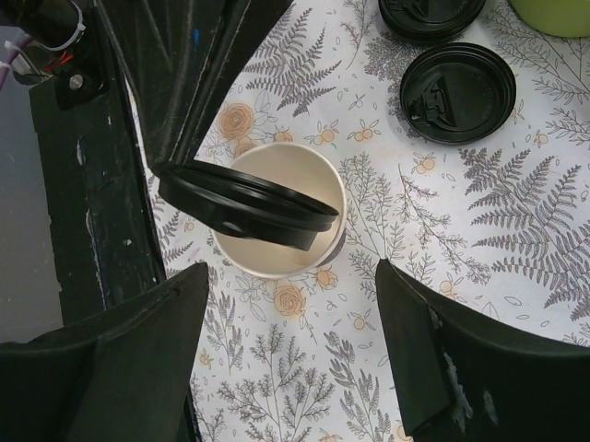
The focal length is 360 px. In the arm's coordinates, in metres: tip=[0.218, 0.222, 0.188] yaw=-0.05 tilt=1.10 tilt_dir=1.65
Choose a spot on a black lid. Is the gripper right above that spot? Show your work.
Black lid: pixel (241, 204)
Spot straight below the gripper: (344, 288)
Error right in the image ≈ -0.013 m
Error up in the image ≈ 0.023 m
Image right, in the arm's axes = (cos(yaw), sin(yaw)) = (cos(-0.05), sin(-0.05)) = (0.999, -0.050)
Image up, in the arm's axes = (-sin(yaw), cos(yaw)) = (0.050, 0.999)
Move = error right × image right + error up × image up = -0.013 × (0.999, -0.050) + 0.023 × (0.050, 0.999) = (-0.012, 0.024) m
Target = tip + move = (0.218, 0.222) + (-0.012, 0.024) = (0.206, 0.246) m
Distance to move = √((-0.012)² + 0.024²) = 0.027 m
Lined up (within 0.02 m)? 0.027 ≥ 0.02, so no
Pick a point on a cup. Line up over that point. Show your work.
Cup: pixel (289, 165)
Spot straight below the gripper: (344, 288)
Error right in the image ≈ -0.025 m
Error up in the image ≈ 0.082 m
Image right, in the arm's axes = (cos(yaw), sin(yaw)) = (cos(-0.05), sin(-0.05)) = (0.999, -0.050)
Image up, in the arm's axes = (-sin(yaw), cos(yaw)) = (0.050, 0.999)
Move = error right × image right + error up × image up = -0.025 × (0.999, -0.050) + 0.082 × (0.050, 0.999) = (-0.021, 0.083) m
Target = tip + move = (0.218, 0.222) + (-0.021, 0.083) = (0.197, 0.305) m
Distance to move = √((-0.021)² + 0.083²) = 0.086 m
Lined up before moving (within 0.02 m)? 0.086 ≥ 0.02, so no
